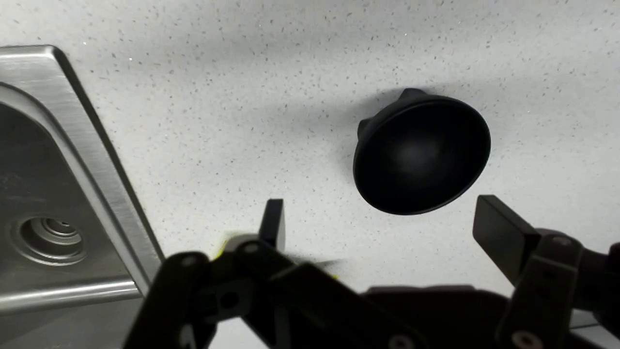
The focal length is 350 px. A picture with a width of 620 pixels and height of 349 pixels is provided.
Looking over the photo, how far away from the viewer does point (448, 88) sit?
34.0 cm

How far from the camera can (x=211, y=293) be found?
0.336 ft

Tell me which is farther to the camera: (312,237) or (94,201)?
(312,237)

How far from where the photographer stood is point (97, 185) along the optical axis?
355 millimetres

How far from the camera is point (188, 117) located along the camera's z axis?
325 millimetres

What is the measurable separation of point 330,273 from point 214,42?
32.8 cm

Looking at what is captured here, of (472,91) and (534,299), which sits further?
(472,91)

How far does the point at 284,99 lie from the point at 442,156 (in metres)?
0.164

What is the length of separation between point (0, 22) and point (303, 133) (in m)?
0.250

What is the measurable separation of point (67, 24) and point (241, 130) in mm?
155

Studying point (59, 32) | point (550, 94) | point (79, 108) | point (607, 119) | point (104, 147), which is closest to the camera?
point (59, 32)

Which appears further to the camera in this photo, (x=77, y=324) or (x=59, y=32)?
(x=77, y=324)

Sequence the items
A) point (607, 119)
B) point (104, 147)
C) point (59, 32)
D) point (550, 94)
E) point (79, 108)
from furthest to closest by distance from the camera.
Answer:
point (607, 119) > point (550, 94) > point (104, 147) > point (79, 108) > point (59, 32)

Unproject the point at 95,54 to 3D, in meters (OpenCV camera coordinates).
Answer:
(-0.175, -0.093, 0.284)

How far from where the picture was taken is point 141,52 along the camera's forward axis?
287 millimetres

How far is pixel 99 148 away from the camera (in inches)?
12.97

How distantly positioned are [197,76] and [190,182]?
11.6 cm

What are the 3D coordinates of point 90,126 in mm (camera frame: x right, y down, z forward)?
(-198, -39, 315)

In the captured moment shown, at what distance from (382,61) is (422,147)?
9.4cm

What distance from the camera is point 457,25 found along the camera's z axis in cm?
30.6

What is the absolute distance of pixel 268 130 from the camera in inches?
13.51

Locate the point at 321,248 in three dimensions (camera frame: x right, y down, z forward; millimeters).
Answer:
(11, 100, 452)

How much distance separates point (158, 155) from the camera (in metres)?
0.345
